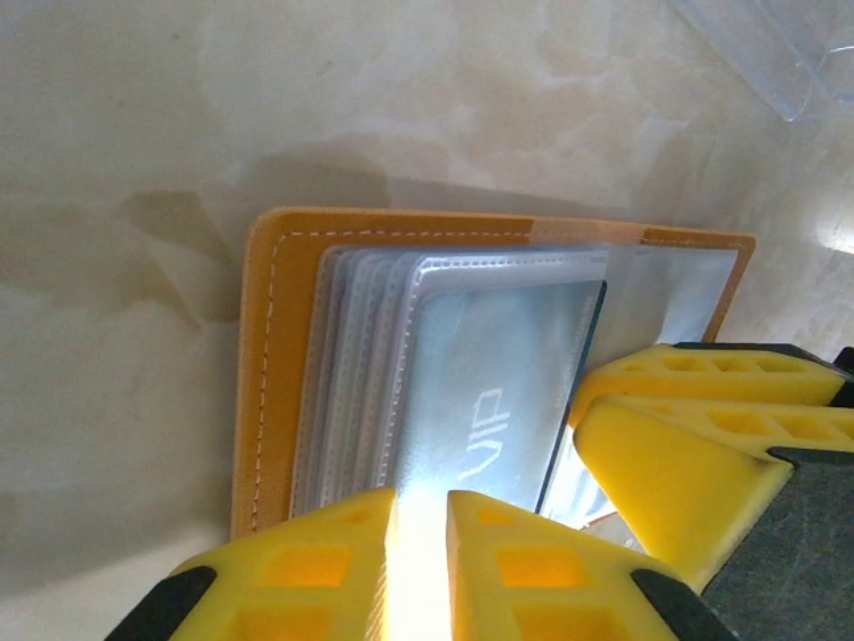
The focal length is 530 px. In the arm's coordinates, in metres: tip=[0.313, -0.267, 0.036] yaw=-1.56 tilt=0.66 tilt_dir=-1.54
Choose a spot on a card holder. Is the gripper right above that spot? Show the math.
Card holder: at (260, 401)
Spot straight below the gripper: (401, 496)
Gap right in the image ≈ -0.020 m
Gap up in the image ≈ 0.023 m
Image right, in the arm's axes = (cos(yaw), sin(yaw)) = (cos(-1.56), sin(-1.56)) = (0.011, -1.000)
Image up, in the arm's axes = (-sin(yaw), cos(yaw)) = (1.000, 0.011)
Move = gap right · image right + gap up · image up = -0.020 · (0.011, -1.000) + 0.023 · (1.000, 0.011) = (0.023, 0.020) m
New position = tip + move = (0.313, -0.267) + (0.023, 0.020) = (0.336, -0.247) m
Distance to move = √(0.023² + 0.020²) = 0.030 m
Lined up (within 0.02 m)? 0.030 ≥ 0.02, so no
